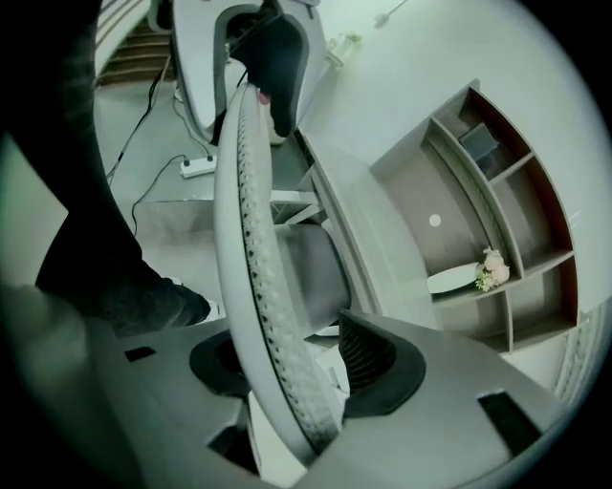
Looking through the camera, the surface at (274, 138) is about 35.8 inches away.
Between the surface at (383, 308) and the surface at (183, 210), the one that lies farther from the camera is the surface at (183, 210).
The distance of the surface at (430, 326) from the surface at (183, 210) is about 42.8 inches.
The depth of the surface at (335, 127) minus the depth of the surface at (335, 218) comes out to 16.8 inches.
